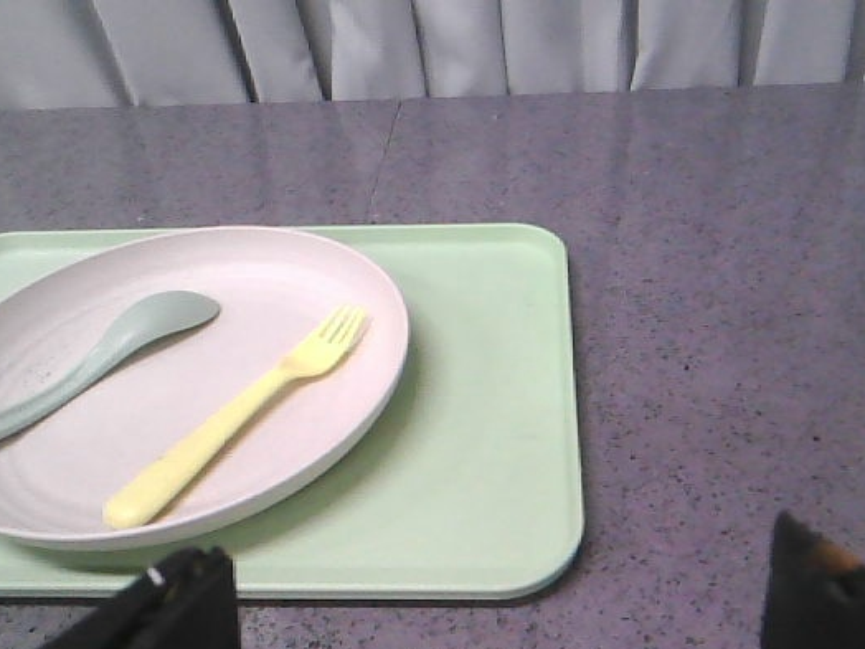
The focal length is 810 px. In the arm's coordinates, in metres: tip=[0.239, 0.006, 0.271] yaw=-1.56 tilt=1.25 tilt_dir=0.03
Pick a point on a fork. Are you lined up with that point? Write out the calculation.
Fork: pixel (165, 478)
Spot straight below the gripper: below the picture
Offset right in the picture ≈ -0.150 m
Offset up in the picture ≈ 0.175 m
Picture right, in the arm's axes = (cos(yaw), sin(yaw)) = (cos(-1.56), sin(-1.56)) = (0.011, -1.000)
Picture up, in the arm's axes = (-sin(yaw), cos(yaw)) = (1.000, 0.011)
Move = offset right * picture right + offset up * picture up = -0.150 * (0.011, -1.000) + 0.175 * (1.000, 0.011) = (0.173, 0.152) m
Target = tip + move = (0.239, 0.006) + (0.173, 0.152) = (0.412, 0.158) m
Distance to move = sqrt(0.173^2 + 0.152^2) = 0.230 m
Lined up (within 0.02 m)? 0.230 >= 0.02, so no
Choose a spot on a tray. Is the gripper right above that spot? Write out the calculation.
Tray: pixel (456, 502)
Spot straight below the gripper: below the picture
Offset right in the picture ≈ -0.026 m
Offset up in the picture ≈ 0.162 m
Picture right, in the arm's axes = (cos(yaw), sin(yaw)) = (cos(-1.56), sin(-1.56)) = (0.011, -1.000)
Picture up, in the arm's axes = (-sin(yaw), cos(yaw)) = (1.000, 0.011)
Move = offset right * picture right + offset up * picture up = -0.026 * (0.011, -1.000) + 0.162 * (1.000, 0.011) = (0.162, 0.028) m
Target = tip + move = (0.239, 0.006) + (0.162, 0.028) = (0.401, 0.034) m
Distance to move = sqrt(0.162^2 + 0.028^2) = 0.164 m
Lined up (within 0.02 m)? 0.164 >= 0.02, so no
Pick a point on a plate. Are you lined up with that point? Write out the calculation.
Plate: pixel (38, 487)
Spot straight below the gripper: below the picture
Offset right in the picture ≈ -0.208 m
Offset up in the picture ≈ 0.178 m
Picture right, in the arm's axes = (cos(yaw), sin(yaw)) = (cos(-1.56), sin(-1.56)) = (0.011, -1.000)
Picture up, in the arm's axes = (-sin(yaw), cos(yaw)) = (1.000, 0.011)
Move = offset right * picture right + offset up * picture up = -0.208 * (0.011, -1.000) + 0.178 * (1.000, 0.011) = (0.176, 0.210) m
Target = tip + move = (0.239, 0.006) + (0.176, 0.210) = (0.415, 0.216) m
Distance to move = sqrt(0.176^2 + 0.210^2) = 0.274 m
Lined up (within 0.02 m)? 0.274 >= 0.02, so no
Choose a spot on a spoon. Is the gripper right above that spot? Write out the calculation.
Spoon: pixel (159, 314)
Spot straight below the gripper: below the picture
Offset right in the picture ≈ -0.180 m
Offset up in the picture ≈ 0.281 m
Picture right, in the arm's axes = (cos(yaw), sin(yaw)) = (cos(-1.56), sin(-1.56)) = (0.011, -1.000)
Picture up, in the arm's axes = (-sin(yaw), cos(yaw)) = (1.000, 0.011)
Move = offset right * picture right + offset up * picture up = -0.180 * (0.011, -1.000) + 0.281 * (1.000, 0.011) = (0.279, 0.183) m
Target = tip + move = (0.239, 0.006) + (0.279, 0.183) = (0.518, 0.189) m
Distance to move = sqrt(0.279^2 + 0.183^2) = 0.334 m
Lined up (within 0.02 m)? 0.334 >= 0.02, so no
